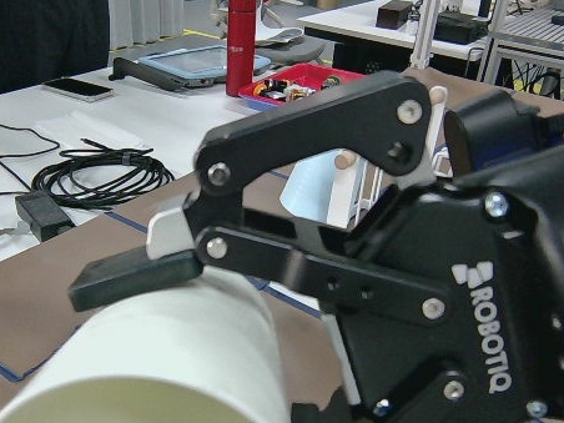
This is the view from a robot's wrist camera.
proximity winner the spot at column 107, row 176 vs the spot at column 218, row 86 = the spot at column 107, row 176
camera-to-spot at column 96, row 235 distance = 26 inches
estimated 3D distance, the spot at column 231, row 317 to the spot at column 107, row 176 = 34 inches
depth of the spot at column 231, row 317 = 6 inches
